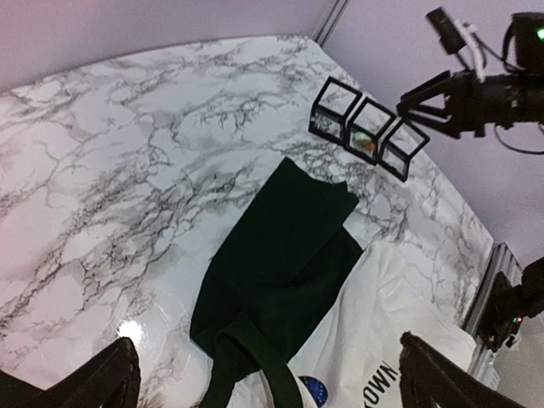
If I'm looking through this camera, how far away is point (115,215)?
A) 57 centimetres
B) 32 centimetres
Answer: B
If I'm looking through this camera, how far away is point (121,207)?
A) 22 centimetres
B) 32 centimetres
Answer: B
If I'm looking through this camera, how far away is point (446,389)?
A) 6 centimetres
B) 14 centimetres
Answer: A
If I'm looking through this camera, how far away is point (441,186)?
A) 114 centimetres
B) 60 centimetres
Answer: B
